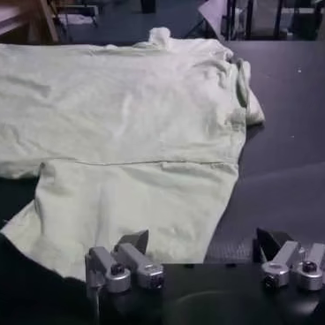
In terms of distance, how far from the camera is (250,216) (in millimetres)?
252

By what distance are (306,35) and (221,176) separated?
3.898 m

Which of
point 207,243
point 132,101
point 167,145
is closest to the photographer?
point 207,243

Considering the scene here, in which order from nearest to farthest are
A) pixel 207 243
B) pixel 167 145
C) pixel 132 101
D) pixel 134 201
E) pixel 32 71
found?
pixel 207 243 < pixel 134 201 < pixel 167 145 < pixel 132 101 < pixel 32 71

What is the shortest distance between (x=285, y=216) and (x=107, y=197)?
163 millimetres

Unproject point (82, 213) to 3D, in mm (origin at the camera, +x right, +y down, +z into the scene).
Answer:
(-71, 46, 267)

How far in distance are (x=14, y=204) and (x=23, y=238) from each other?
2.43 inches

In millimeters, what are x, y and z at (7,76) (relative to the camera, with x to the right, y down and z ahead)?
(-271, -151, 538)

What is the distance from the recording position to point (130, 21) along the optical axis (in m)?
4.413

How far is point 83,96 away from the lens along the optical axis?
1.499 feet

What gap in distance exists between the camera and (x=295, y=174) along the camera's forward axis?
29.1 cm

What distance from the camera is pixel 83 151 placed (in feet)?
1.128

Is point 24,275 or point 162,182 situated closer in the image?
point 24,275

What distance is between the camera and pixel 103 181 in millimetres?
294

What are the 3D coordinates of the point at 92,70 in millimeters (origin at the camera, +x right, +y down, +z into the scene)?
(-125, -165, 541)

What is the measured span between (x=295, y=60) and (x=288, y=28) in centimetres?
357.6

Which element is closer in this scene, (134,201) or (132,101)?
(134,201)

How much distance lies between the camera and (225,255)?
8.86 inches

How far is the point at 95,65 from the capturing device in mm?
563

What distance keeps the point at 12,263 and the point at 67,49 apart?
0.530 m

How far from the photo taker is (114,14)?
4.832 m

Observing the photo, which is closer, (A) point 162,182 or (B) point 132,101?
(A) point 162,182

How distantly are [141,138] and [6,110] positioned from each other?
216mm
